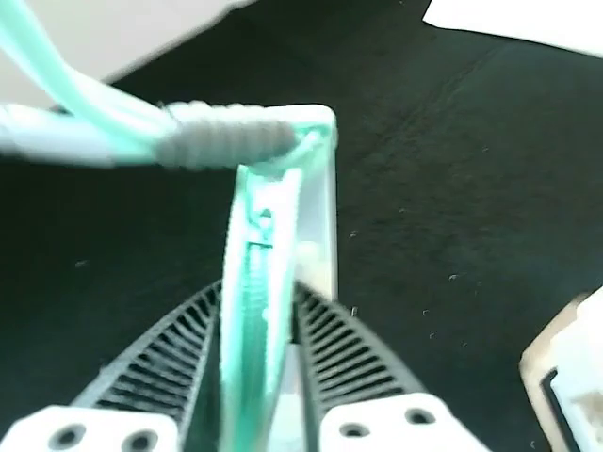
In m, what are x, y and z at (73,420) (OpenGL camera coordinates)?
(-0.039, -0.033, -0.072)

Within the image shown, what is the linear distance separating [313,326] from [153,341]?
0.039 m

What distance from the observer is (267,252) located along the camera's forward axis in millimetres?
130

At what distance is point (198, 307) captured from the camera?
11.7 cm

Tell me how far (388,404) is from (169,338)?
5.4 centimetres

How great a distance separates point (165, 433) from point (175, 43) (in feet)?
1.633

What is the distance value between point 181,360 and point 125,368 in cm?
1.2

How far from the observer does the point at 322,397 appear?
0.285 feet

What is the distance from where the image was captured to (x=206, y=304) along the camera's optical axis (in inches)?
4.66

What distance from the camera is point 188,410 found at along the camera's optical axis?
8.5 centimetres

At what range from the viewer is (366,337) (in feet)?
0.341

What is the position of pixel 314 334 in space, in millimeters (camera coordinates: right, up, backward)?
(3, -28, -108)

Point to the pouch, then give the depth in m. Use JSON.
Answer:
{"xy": [259, 273], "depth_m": 0.128}

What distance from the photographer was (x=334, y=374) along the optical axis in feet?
0.308

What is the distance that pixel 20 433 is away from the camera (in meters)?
0.070
